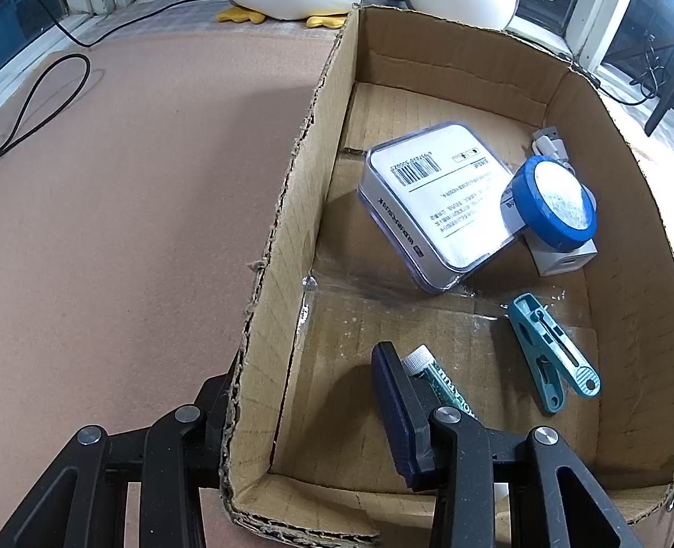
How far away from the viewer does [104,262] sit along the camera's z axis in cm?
15.5

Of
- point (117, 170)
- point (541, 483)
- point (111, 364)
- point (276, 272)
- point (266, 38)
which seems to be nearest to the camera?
point (541, 483)

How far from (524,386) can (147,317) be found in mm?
181

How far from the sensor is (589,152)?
0.516 ft

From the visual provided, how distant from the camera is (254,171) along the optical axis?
184 millimetres

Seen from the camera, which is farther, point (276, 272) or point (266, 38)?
point (266, 38)

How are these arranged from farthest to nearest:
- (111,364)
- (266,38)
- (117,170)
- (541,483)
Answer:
(266,38) > (117,170) > (111,364) > (541,483)

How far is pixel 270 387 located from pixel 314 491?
0.044 m

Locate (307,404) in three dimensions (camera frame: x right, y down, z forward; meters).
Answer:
(-0.011, 0.051, 0.125)

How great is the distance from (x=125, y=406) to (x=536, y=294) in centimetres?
20.7

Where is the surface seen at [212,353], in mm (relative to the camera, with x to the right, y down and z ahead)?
(-54, 36, 139)

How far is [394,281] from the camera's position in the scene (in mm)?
151

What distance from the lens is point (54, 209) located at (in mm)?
170

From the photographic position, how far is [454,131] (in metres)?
0.153

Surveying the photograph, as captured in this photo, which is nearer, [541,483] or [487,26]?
[541,483]

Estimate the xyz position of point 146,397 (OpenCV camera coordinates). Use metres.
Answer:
(-0.085, 0.058, 0.128)

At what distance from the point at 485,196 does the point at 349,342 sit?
88mm

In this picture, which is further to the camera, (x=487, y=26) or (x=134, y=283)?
(x=487, y=26)

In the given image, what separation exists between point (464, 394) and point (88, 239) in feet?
0.713

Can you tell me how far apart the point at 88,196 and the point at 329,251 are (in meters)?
0.167

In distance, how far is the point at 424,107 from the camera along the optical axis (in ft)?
0.698

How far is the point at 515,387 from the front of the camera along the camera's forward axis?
132 mm

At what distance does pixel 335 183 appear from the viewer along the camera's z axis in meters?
0.176
